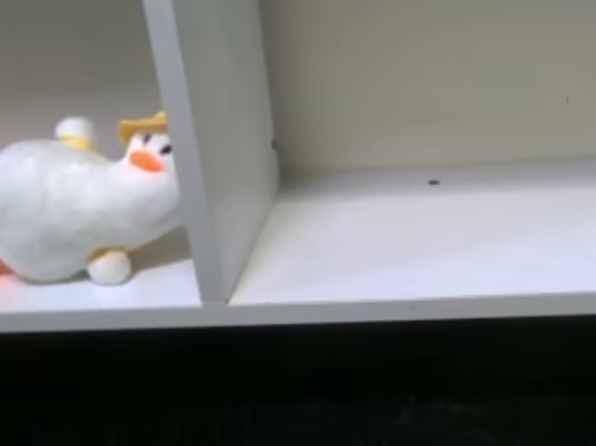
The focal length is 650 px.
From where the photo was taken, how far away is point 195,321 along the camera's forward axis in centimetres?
32.5

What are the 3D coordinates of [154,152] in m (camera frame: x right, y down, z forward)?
(-0.074, -0.036, 0.347)

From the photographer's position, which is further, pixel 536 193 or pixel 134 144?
pixel 536 193

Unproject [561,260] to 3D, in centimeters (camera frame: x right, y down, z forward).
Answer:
(13.9, 2.0, 32.8)

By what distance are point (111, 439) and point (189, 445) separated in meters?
0.049

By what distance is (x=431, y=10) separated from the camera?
44.4 cm

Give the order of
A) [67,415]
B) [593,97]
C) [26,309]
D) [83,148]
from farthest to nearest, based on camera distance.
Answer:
[593,97] → [67,415] → [83,148] → [26,309]

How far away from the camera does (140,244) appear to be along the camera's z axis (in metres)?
0.358

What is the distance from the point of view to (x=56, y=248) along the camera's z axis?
35.0 cm

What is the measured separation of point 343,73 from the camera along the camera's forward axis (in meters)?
0.465

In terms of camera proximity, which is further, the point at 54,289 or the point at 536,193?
the point at 536,193

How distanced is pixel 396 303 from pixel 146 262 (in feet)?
0.490

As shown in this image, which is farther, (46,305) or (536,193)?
(536,193)

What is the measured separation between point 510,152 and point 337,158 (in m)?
0.130

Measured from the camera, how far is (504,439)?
1.080ft

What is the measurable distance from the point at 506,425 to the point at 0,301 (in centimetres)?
28.1

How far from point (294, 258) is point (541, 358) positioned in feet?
0.545

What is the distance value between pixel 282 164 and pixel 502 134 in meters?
0.165

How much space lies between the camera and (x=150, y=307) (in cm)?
32.8

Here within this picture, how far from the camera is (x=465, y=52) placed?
452mm

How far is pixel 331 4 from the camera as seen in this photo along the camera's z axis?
447mm

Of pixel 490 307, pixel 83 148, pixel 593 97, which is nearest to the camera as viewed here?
pixel 490 307

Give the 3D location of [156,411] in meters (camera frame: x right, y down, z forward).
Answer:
(-0.085, 0.115, 0.388)
